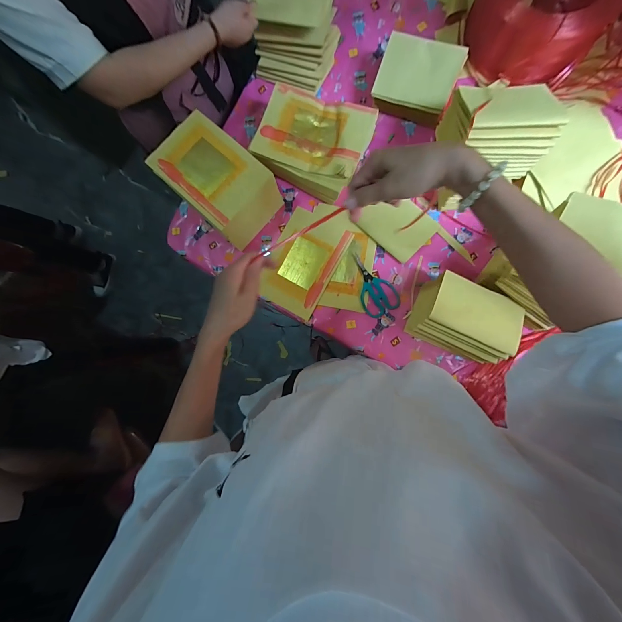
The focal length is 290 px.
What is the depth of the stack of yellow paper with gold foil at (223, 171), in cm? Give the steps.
Opposite edges: (171, 132), (268, 222)
Actual size parallel to the image plane ≈ 29.5 cm
Size in the image = √((268 - 171)² + (222 - 132)²) = 132 px
Distance from the camera = focal length × actual size / size in the image = 290 × 29.5 / 132 = 64.8 cm
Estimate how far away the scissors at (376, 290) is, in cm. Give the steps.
Opposite edges: (353, 253), (387, 313)
Actual size parallel to the image plane ≈ 16.0 cm
Size in the image = √((387 - 353)² + (313 - 253)²) = 69 px
Distance from the camera = focal length × actual size / size in the image = 290 × 16.0 / 69 = 67.2 cm
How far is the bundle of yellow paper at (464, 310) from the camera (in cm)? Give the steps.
Opposite edges: (415, 298), (520, 343)
Actual size parallel to the image plane ≈ 23.3 cm
Size in the image = √((520 - 415)² + (343 - 298)²) = 114 px
Distance from the camera = focal length × actual size / size in the image = 290 × 23.3 / 114 = 59.3 cm
